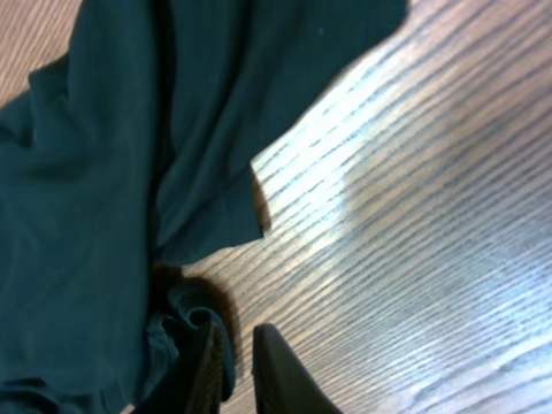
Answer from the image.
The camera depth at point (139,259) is 22.3 cm.
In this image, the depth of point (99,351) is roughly 24.9 cm.
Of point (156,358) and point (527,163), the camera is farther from point (156,358).
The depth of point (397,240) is 19.5 cm.
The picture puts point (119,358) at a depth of 23.5 cm.
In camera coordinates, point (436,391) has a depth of 21.2 cm.
